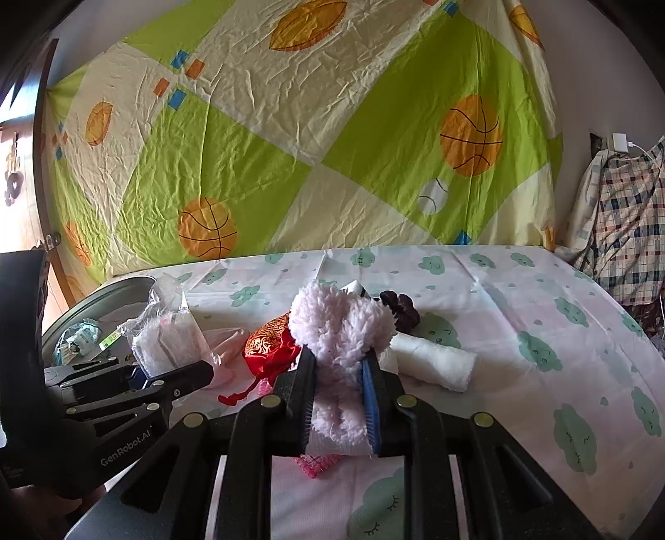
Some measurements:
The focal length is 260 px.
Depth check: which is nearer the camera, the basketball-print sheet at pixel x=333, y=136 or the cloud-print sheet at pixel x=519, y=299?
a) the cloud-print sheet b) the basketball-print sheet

a) the cloud-print sheet

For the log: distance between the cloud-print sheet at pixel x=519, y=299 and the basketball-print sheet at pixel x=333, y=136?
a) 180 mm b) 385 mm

b) 385 mm

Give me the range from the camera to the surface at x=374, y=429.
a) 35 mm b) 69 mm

b) 69 mm

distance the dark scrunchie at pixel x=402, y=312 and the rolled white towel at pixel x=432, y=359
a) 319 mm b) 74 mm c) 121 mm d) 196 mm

b) 74 mm

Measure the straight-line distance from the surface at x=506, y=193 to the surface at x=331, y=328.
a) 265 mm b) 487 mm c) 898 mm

b) 487 mm

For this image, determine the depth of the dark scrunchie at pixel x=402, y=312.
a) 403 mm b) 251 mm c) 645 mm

b) 251 mm

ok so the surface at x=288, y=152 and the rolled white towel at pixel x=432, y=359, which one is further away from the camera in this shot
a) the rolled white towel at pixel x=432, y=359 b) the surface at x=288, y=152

b) the surface at x=288, y=152

